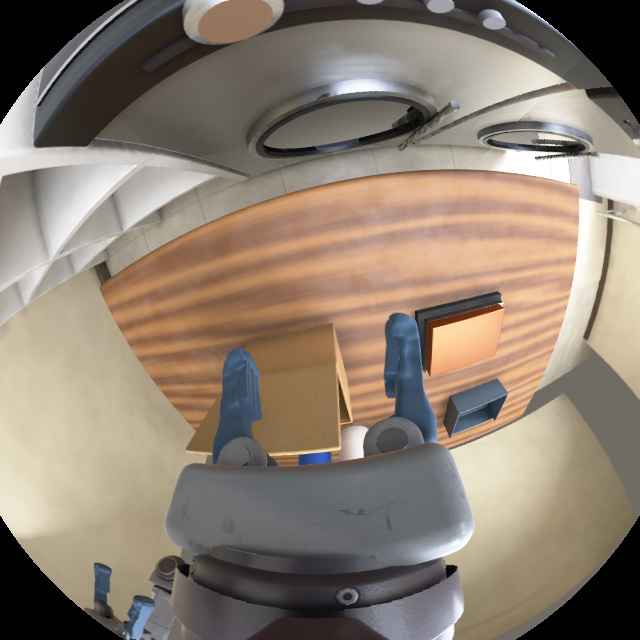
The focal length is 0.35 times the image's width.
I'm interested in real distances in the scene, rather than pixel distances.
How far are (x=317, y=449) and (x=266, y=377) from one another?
0.456ft

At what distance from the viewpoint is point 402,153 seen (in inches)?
33.14

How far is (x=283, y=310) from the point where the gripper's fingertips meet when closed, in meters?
0.23

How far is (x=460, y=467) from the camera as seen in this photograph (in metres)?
1.98

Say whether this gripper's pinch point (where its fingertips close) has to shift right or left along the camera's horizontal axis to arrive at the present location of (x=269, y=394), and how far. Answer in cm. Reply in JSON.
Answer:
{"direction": "left", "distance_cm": 5.4}

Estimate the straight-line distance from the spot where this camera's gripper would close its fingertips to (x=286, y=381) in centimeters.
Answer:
14.6

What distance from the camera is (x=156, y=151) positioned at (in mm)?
282

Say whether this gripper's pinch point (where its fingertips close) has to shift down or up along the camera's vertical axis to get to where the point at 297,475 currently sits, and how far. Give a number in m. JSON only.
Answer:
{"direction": "down", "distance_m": 0.019}

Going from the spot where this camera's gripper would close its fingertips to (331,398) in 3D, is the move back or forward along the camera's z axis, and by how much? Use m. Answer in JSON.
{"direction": "forward", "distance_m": 0.082}

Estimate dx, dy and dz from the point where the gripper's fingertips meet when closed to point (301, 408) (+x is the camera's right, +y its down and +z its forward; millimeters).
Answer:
(-16, 68, 78)

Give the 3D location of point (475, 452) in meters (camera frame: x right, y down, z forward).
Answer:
(1.990, 1.696, 2.058)

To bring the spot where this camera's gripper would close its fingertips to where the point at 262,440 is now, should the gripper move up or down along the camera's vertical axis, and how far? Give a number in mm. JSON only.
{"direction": "down", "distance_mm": 87}

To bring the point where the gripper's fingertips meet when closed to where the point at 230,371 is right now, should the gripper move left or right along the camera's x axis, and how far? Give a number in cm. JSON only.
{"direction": "left", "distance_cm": 4.5}

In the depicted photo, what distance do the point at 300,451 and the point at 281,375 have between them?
0.409 ft

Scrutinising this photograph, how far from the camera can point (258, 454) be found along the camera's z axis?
6.3cm

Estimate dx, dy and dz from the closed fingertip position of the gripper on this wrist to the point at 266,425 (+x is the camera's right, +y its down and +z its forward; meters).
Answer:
(-0.047, 0.081, 0.064)

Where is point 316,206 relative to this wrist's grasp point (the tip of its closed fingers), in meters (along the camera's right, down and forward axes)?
(-0.003, -0.164, 0.149)

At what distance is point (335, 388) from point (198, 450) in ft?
0.49

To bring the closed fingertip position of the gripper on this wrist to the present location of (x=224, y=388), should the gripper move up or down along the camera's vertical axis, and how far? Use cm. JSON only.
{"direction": "down", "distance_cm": 1.9}

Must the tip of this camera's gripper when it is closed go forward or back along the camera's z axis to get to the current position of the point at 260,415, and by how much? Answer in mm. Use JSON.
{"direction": "back", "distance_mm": 26}
